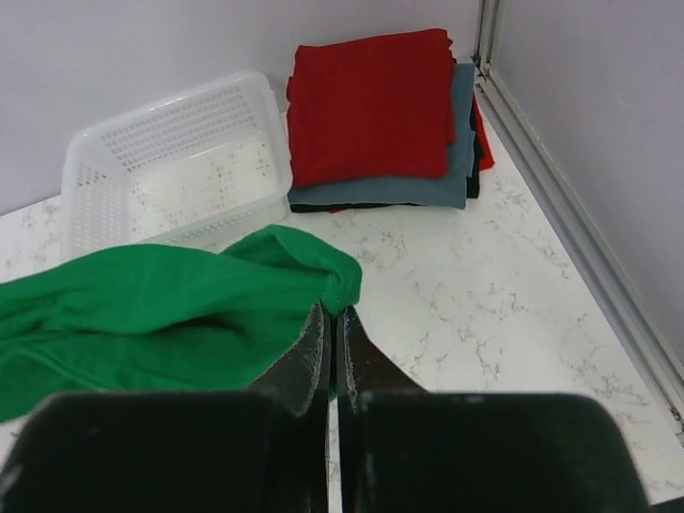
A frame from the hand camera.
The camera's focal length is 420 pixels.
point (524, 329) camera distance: 52.0 centimetres.
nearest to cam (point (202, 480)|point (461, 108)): Point (202, 480).
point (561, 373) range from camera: 49.1 centimetres.
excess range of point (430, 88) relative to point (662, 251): 7.8 centimetres.
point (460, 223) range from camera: 59.7 centimetres.
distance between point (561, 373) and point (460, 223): 23.2 centimetres.
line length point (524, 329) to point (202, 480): 55.1 centimetres.
